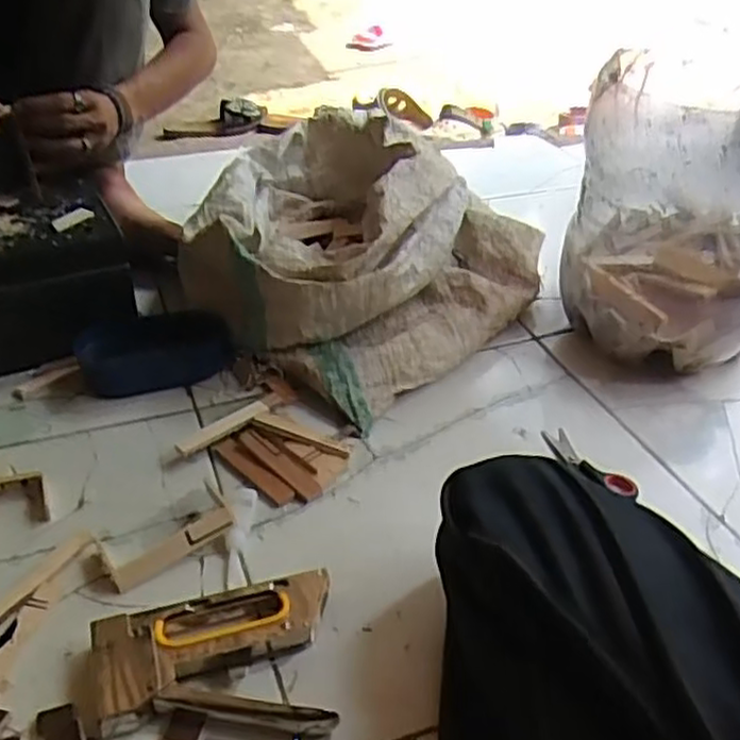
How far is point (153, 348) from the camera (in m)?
0.802
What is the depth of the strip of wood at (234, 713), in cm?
50.1
